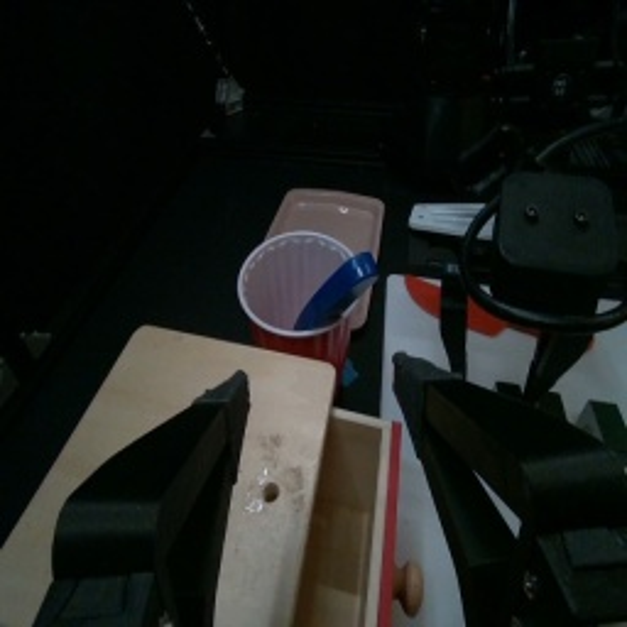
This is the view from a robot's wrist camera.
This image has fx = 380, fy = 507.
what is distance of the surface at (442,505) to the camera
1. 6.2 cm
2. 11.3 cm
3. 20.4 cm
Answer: 2. 11.3 cm
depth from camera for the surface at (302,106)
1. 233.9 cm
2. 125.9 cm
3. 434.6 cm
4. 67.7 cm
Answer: 4. 67.7 cm
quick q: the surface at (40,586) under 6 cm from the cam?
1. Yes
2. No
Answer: 2. No
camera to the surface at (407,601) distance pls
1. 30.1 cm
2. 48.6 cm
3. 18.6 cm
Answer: 3. 18.6 cm
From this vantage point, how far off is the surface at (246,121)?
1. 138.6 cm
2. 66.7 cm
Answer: 2. 66.7 cm
